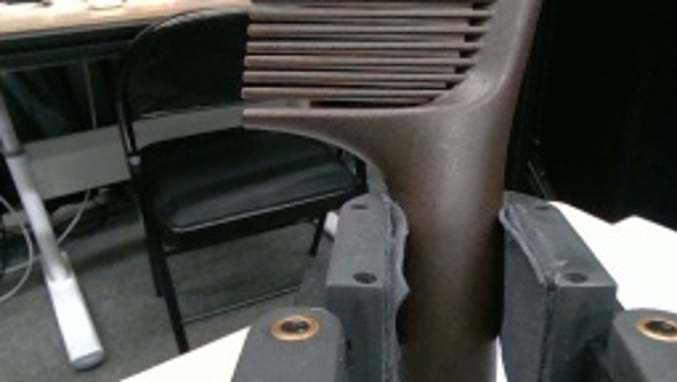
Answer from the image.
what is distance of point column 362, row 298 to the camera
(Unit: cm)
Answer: 8 cm
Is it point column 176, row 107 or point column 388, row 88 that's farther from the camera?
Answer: point column 176, row 107
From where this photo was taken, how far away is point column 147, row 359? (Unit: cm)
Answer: 135 cm
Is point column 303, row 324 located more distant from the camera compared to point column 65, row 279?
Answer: no
